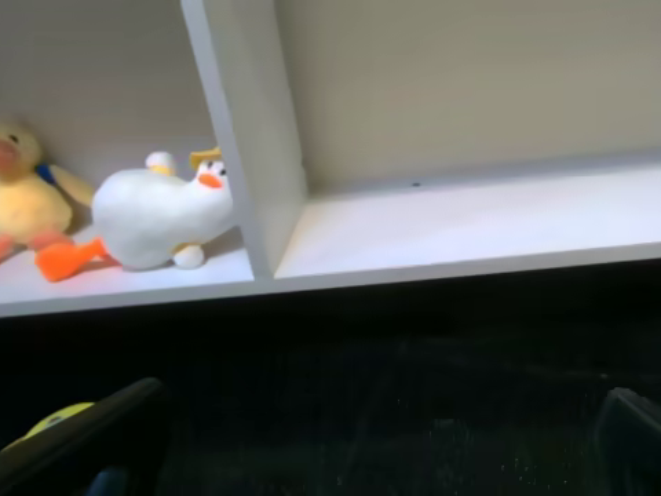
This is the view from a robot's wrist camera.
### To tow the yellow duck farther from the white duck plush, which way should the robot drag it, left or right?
left

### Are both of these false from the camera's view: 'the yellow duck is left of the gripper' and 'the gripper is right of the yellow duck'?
no

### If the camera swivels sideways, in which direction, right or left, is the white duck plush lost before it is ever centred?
right

